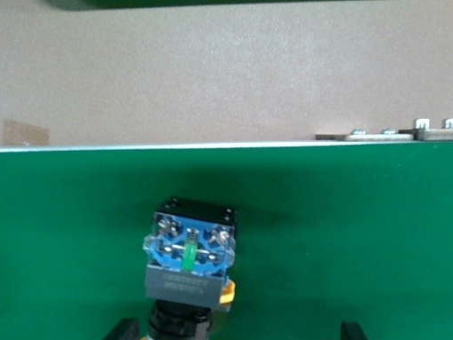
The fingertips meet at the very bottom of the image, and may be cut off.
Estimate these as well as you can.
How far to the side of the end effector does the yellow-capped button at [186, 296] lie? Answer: Left 2.4 centimeters
